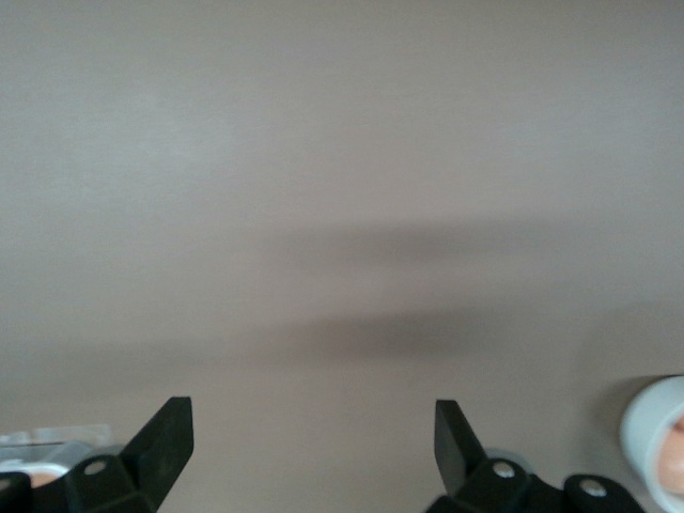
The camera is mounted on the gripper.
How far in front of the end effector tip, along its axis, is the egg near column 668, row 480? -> Approximately 159mm.
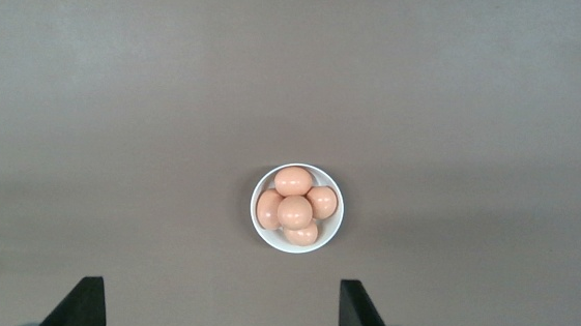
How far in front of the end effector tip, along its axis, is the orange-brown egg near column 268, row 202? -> Approximately 359mm.
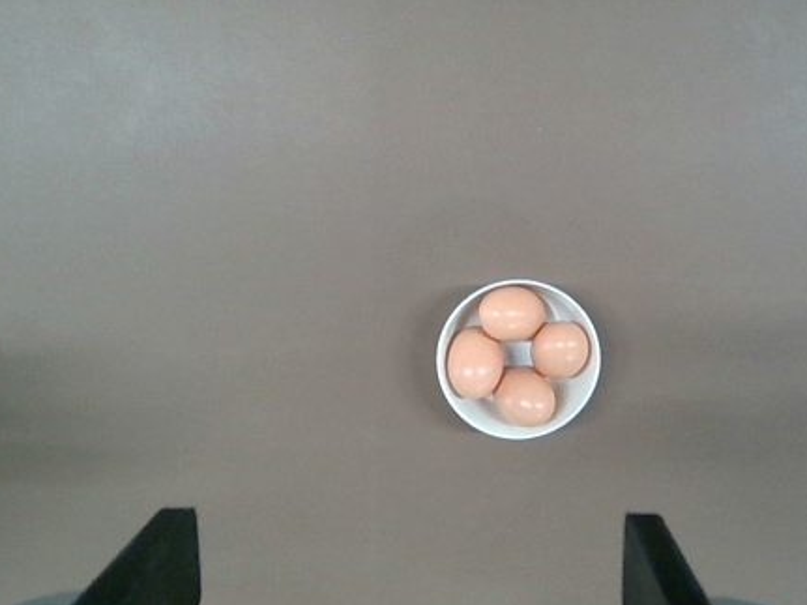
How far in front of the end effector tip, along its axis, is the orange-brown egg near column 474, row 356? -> Approximately 370mm.
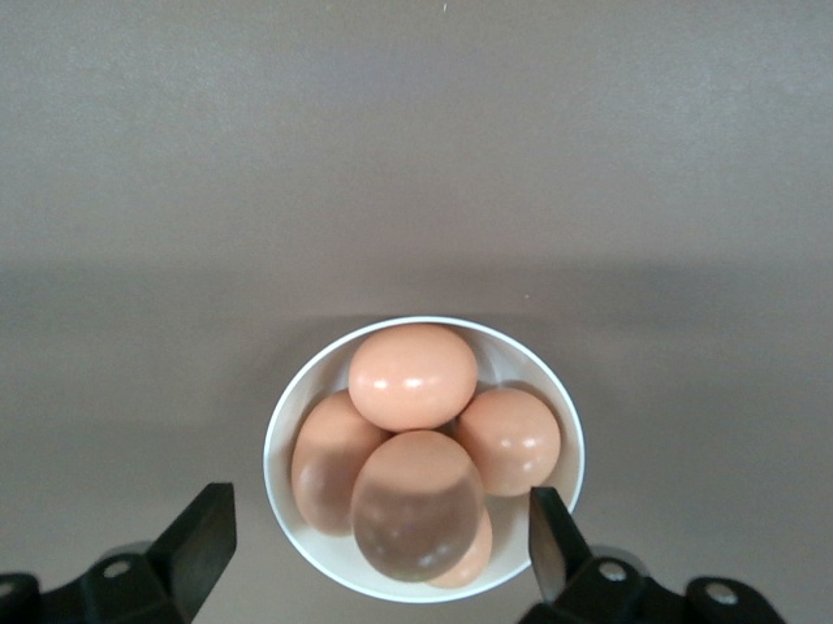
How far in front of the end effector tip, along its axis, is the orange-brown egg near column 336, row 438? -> Approximately 39mm.
